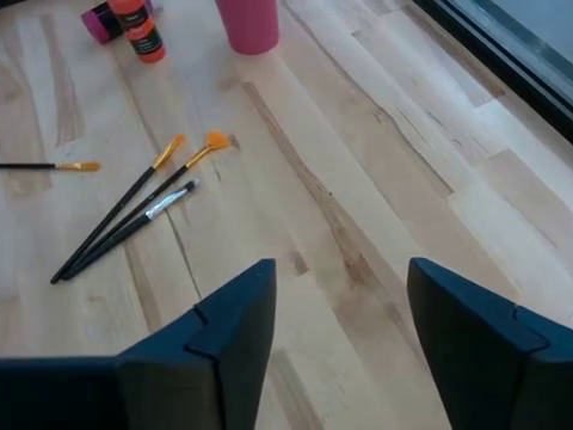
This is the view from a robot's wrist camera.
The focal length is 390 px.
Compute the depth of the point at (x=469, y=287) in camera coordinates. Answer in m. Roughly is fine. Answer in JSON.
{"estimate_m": 0.08}
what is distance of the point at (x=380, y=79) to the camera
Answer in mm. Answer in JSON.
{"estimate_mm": 405}
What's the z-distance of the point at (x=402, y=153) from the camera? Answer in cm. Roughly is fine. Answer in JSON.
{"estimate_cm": 36}
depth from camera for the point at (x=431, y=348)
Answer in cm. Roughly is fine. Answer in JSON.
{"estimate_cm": 9}
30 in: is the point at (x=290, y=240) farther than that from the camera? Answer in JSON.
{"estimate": false}
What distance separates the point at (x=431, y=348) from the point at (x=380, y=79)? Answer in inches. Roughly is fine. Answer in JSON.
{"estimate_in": 14}
